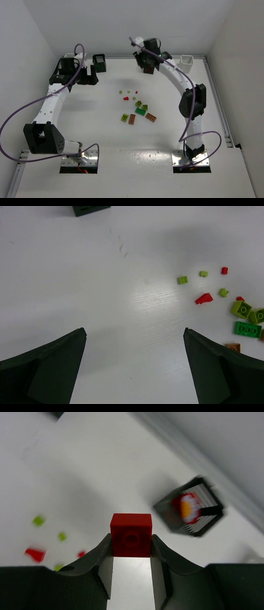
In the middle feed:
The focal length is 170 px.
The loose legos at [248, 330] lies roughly 36.8 cm from the fingertips.
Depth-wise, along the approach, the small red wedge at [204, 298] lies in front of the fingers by 18.2 cm.
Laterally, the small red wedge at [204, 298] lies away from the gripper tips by 14.7 cm right.
